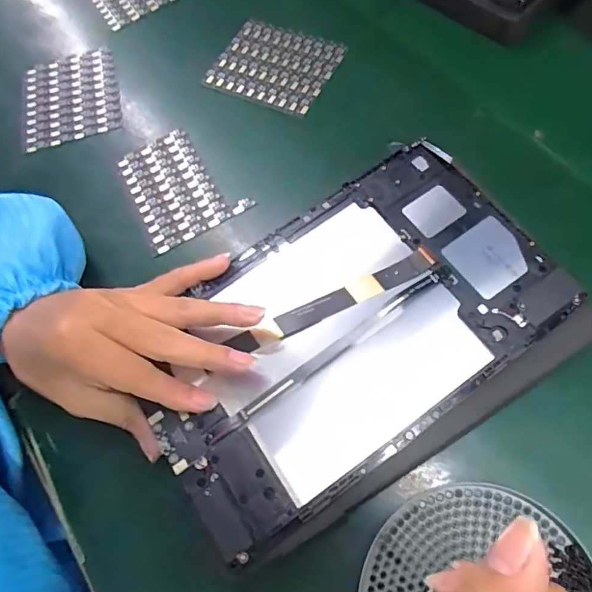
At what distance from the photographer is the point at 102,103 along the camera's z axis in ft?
1.402

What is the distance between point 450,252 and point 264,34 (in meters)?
0.268

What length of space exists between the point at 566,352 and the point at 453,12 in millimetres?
307

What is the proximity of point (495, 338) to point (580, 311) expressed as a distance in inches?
2.01

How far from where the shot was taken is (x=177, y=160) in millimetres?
382

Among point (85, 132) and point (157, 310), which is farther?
point (85, 132)

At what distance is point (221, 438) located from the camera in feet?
0.865

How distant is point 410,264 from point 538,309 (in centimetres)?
7.6

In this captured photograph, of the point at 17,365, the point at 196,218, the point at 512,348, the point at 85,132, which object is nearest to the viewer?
the point at 512,348

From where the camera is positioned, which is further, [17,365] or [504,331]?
[17,365]

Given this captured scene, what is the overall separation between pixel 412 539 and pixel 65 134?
40.1cm

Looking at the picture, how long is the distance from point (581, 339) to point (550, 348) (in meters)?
0.019

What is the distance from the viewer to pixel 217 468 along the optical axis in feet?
0.848

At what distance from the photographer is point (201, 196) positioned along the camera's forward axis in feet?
1.197

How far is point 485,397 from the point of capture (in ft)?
0.817

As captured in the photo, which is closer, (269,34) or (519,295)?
(519,295)

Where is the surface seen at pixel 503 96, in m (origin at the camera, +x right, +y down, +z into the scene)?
(0.169, -0.162, 0.378)

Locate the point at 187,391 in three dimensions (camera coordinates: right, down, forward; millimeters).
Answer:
(-58, 52, 267)

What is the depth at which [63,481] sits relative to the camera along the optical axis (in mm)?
302

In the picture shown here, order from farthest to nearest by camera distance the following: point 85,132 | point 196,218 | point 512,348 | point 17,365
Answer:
point 85,132 → point 196,218 → point 17,365 → point 512,348

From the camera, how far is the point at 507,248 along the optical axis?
274mm

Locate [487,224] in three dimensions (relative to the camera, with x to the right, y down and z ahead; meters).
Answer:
(0.116, -0.043, 0.281)

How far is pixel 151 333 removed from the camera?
262 mm
